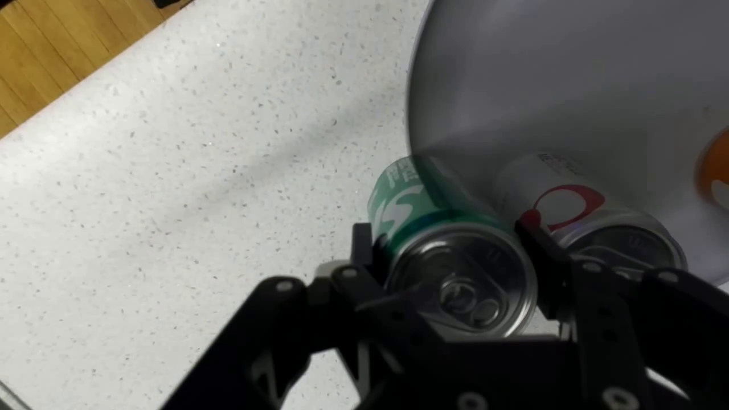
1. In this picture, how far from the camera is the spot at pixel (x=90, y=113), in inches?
10.0
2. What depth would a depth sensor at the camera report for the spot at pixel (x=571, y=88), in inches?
9.5
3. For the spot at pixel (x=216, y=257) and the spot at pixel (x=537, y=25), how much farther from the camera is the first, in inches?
2.2
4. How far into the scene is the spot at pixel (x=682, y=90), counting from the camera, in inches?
9.4
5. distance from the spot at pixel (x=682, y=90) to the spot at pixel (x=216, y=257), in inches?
12.0
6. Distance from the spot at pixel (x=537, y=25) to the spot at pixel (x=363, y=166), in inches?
5.0
